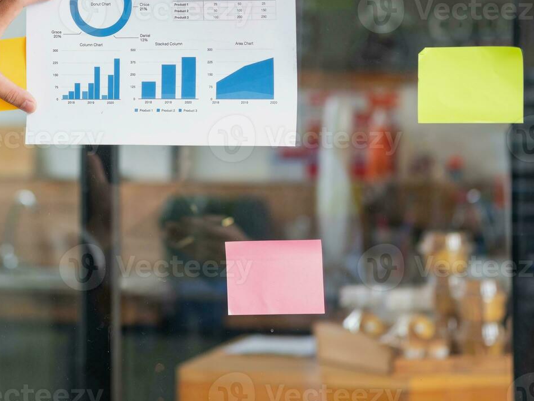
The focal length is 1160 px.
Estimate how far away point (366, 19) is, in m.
1.281
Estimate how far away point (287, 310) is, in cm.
124.4
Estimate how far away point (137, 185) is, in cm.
129.8
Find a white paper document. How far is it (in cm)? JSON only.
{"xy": [165, 46], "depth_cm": 122.9}
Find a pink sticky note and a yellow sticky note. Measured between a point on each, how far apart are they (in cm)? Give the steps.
Pink sticky note: pixel (274, 277), depth ≈ 124.4 cm
Yellow sticky note: pixel (470, 85), depth ≈ 121.6 cm
Offset in the image plane ≈ 28.7 cm
Depth offset = 124.4 - 121.6 = 2.8 cm
Straight-line distance = √(offset in the image plane² + depth offset²) = √(28.7² + 2.8²) = 28.8 cm
